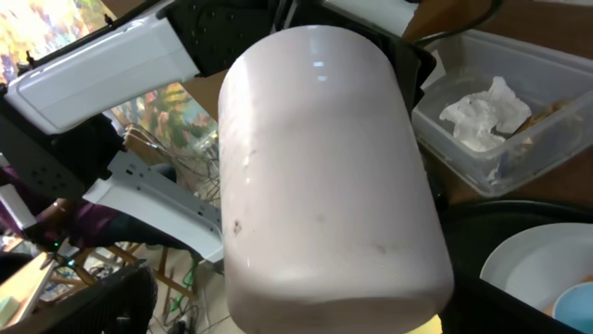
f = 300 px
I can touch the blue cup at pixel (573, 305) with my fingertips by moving 24.0 cm to the right, 14.5 cm down and 11.5 cm forward.
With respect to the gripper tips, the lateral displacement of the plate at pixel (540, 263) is 29.4 cm to the right.
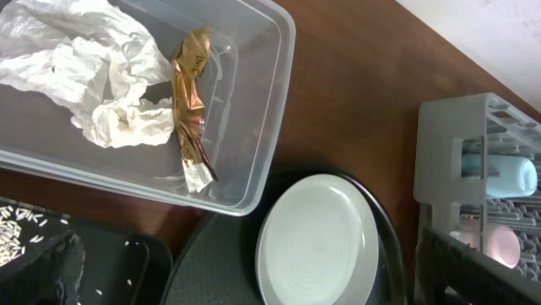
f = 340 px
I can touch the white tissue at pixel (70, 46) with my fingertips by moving 14.0 cm to the left, 1.3 cm up and 19.2 cm forward.
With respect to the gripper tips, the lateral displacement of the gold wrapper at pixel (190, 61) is 6.0 cm to the left.
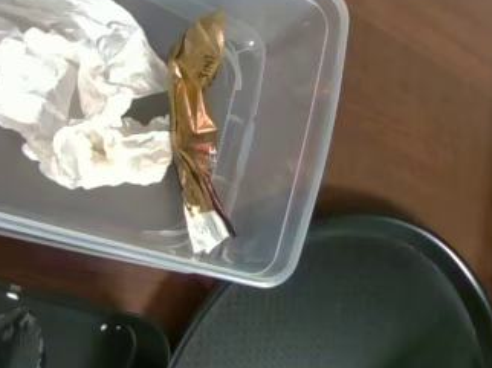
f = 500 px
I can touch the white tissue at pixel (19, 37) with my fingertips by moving 14.3 cm to the left, 1.4 cm up and 19.4 cm forward.
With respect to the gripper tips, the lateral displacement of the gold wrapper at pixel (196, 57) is 6.0 cm to the left.
